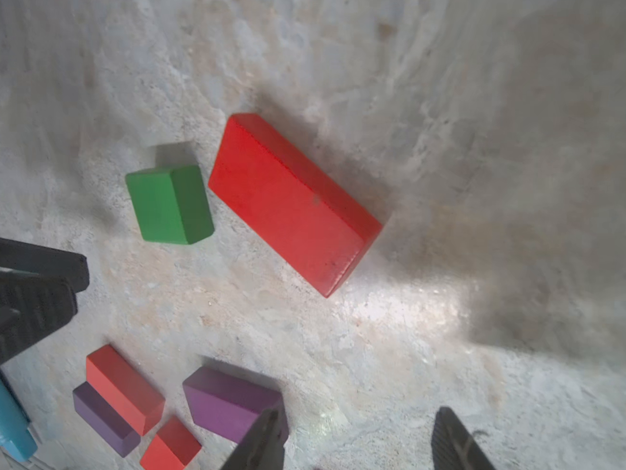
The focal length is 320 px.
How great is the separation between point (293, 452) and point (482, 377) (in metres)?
0.125

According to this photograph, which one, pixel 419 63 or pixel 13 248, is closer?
pixel 419 63

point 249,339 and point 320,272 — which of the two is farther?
point 249,339

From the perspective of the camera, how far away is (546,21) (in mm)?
71

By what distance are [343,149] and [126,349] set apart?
9.03 inches

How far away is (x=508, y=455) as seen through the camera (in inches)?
4.43

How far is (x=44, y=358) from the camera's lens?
1.190ft

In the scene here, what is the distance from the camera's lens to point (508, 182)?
86mm

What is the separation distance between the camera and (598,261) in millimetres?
79

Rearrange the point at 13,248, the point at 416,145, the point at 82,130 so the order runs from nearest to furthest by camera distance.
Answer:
the point at 416,145 < the point at 13,248 < the point at 82,130

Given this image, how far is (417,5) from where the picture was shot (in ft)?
0.281

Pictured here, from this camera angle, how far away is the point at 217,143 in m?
0.143

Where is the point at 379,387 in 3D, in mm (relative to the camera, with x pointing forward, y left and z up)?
(137, -29, -61)

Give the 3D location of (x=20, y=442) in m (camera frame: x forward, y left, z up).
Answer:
(0.459, 0.361, -0.242)

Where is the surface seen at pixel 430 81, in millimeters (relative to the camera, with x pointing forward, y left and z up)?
(89, -34, 41)

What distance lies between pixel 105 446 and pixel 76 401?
9.0cm

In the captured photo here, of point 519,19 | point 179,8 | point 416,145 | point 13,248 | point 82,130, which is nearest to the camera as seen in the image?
point 519,19

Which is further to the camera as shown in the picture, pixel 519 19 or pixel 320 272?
pixel 320 272

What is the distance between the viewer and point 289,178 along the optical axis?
107 mm

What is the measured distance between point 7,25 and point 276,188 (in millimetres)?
196

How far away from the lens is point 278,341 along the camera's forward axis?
16.3cm

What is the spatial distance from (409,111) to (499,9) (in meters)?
0.032

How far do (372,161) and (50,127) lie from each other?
0.663 ft
